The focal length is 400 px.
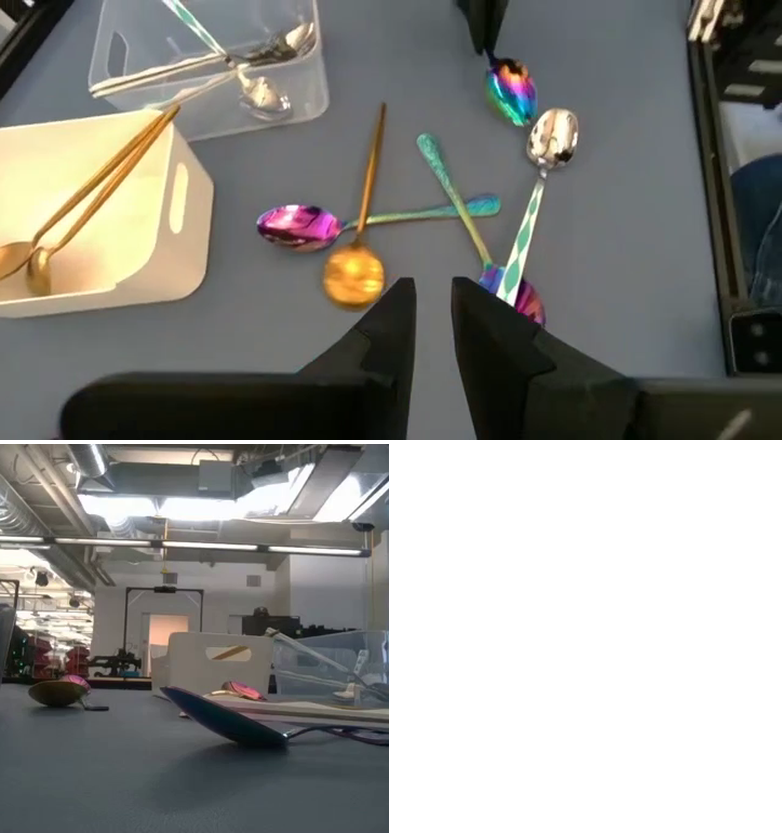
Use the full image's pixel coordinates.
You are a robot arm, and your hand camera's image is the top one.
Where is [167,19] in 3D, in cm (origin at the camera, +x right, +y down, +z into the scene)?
(-23.3, -20.9, 40.0)

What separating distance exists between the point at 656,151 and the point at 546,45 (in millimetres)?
157

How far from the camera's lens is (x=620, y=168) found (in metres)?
0.35

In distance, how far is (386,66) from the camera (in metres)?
0.42

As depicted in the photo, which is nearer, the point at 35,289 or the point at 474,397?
the point at 474,397

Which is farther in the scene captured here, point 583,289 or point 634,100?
point 634,100

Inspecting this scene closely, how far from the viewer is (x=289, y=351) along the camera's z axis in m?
0.31

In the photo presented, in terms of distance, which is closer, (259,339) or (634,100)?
(259,339)

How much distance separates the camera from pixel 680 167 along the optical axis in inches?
13.84

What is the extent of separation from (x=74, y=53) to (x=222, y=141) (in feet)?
0.79

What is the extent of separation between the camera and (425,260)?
12.98 inches

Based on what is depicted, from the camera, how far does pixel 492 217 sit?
1.124 ft

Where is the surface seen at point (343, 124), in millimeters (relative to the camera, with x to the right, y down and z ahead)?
(-50, -98, 389)

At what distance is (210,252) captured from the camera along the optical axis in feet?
1.12

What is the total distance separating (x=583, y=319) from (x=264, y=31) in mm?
424

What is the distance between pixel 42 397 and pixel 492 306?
379 mm

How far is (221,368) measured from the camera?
0.994ft

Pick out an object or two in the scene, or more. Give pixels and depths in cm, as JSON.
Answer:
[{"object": "gold spoon", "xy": [363, 207], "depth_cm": 34.7}]
